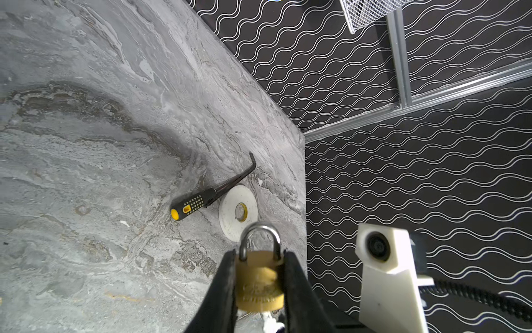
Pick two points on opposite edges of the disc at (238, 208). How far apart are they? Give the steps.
True size ≈ 11.8 cm
Edge pixels: (221, 229), (253, 193)
Apparent size = √((253 - 221)² + (229 - 193)²) = 48 px
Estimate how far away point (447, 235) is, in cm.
49.0
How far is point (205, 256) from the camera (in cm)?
35.3
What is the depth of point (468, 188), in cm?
49.8
